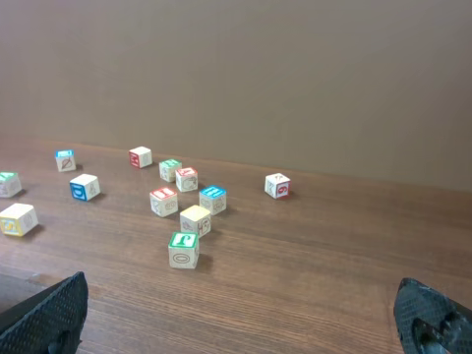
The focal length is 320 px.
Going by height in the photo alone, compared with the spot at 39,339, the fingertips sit higher.
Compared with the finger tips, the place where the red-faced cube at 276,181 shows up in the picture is higher.
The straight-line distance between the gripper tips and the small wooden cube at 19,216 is 418 mm.
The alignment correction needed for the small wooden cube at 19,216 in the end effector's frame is 285 mm left and 143 mm down.
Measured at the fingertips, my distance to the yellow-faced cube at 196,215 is 327 mm.
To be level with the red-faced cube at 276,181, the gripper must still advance 396 mm.
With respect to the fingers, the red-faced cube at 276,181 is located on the right.
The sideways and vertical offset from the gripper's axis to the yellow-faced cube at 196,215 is 61 mm left and 149 mm down.
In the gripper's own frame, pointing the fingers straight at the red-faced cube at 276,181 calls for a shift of 54 mm right and 152 mm down.
